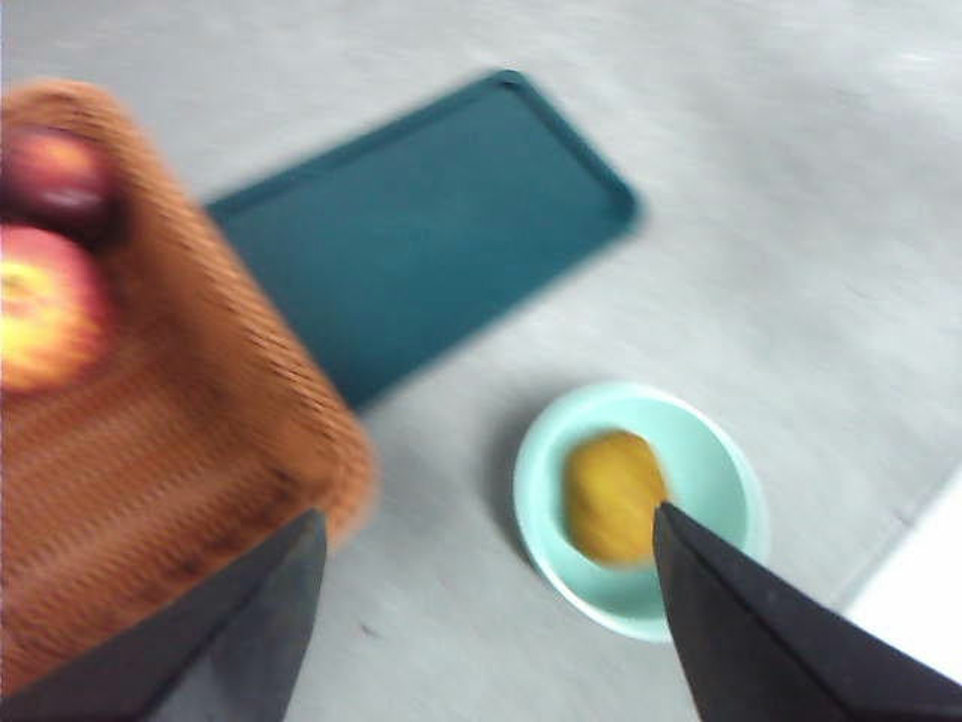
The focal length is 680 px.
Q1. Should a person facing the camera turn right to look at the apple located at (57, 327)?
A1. yes

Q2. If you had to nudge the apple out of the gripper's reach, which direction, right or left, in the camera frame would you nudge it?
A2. left

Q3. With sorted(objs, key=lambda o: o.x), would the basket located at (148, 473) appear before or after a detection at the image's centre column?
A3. before

